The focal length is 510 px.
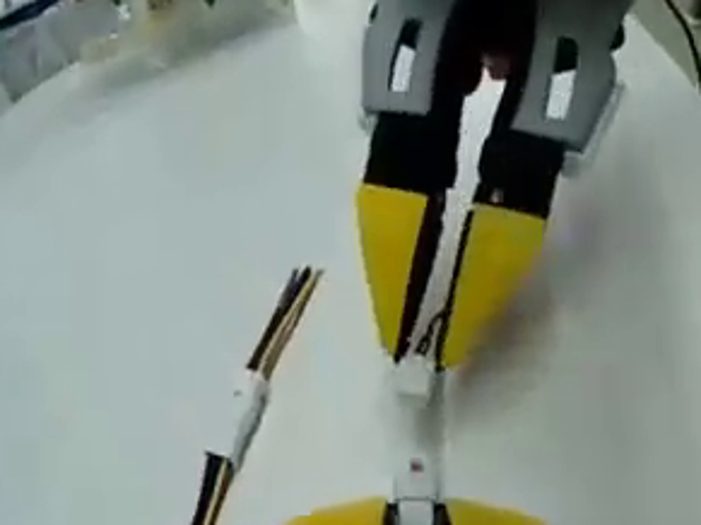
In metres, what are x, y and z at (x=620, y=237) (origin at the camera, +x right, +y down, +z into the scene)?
(0.117, -0.011, 0.200)

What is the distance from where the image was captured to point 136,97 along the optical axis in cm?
56.9

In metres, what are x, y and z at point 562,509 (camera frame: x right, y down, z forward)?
(0.058, 0.070, 0.123)

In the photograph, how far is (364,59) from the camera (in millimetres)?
151

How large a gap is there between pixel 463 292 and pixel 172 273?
173 mm

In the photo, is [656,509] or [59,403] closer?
[656,509]

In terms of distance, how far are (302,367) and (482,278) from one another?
3.28 inches

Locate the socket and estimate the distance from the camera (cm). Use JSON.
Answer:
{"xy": [413, 376], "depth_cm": 14.3}

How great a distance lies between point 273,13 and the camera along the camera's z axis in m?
0.683

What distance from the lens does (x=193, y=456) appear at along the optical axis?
16.8cm

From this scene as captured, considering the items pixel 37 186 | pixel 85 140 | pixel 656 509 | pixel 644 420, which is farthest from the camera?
pixel 85 140

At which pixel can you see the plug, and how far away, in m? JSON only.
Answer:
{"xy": [415, 516], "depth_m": 0.118}

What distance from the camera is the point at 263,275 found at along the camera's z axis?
23.7 cm

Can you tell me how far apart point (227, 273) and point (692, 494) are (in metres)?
0.215

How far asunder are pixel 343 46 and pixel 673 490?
495mm

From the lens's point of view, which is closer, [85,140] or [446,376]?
[446,376]

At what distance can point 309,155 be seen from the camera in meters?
0.320

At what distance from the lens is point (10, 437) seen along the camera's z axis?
0.634ft

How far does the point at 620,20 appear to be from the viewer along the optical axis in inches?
5.04
